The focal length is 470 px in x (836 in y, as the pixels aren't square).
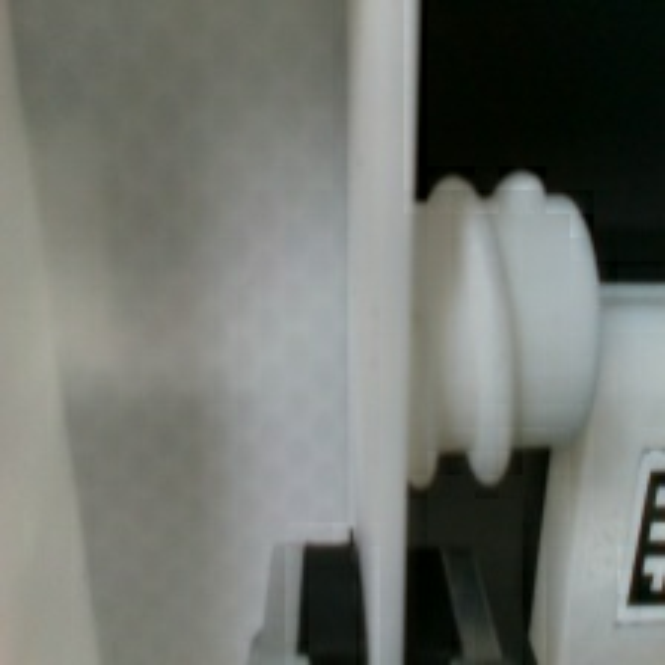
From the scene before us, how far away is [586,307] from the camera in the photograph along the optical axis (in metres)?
0.088

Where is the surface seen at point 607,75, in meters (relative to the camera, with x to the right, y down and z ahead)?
(0.052, -0.027, 0.090)

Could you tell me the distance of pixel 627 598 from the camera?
0.101 m

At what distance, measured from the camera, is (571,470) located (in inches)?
3.80

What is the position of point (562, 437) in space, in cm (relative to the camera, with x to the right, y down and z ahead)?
(4.4, 1.2, 9.3)

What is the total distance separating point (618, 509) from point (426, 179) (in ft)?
0.180

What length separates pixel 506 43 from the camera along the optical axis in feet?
0.290

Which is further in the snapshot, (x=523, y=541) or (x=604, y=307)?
(x=523, y=541)

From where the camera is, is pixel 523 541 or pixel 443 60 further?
pixel 523 541

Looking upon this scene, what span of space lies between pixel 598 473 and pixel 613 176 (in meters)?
0.034

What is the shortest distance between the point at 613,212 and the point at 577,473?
3.1 centimetres

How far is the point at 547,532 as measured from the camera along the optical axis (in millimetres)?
106

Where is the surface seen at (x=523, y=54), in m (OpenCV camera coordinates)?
(0.035, -0.029, 0.089)

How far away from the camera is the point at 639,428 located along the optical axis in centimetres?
9.3

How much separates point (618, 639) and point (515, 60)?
7.4cm

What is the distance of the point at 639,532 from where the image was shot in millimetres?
98

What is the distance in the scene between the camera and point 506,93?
0.090 metres

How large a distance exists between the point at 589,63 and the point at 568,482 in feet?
0.154

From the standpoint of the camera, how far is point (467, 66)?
0.089 m
